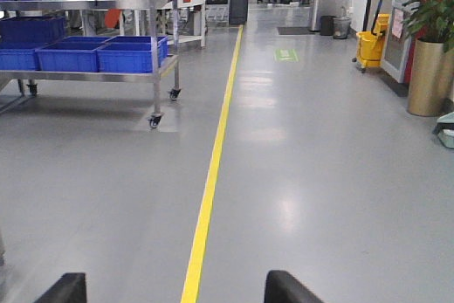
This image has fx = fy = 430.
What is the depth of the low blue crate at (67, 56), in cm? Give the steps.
Real size ≈ 46.5 cm
Edges: (38, 55), (96, 57)
Apparent size = √((96 − 38)² + (57 − 55)²) = 58 px
Depth = focal length × real size ÷ apparent size = 430 × 46.5 ÷ 58 = 344.7 cm
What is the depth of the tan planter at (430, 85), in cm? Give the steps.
Real size ≈ 53.3 cm
Edges: (426, 115), (437, 44)
Apparent size = √((437 − 426)² + (115 − 44)²) = 72 px
Depth = focal length × real size ÷ apparent size = 430 × 53.3 ÷ 72 = 318.3 cm
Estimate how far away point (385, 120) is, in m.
3.299
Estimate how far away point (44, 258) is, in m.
1.884
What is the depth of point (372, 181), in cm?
244.0
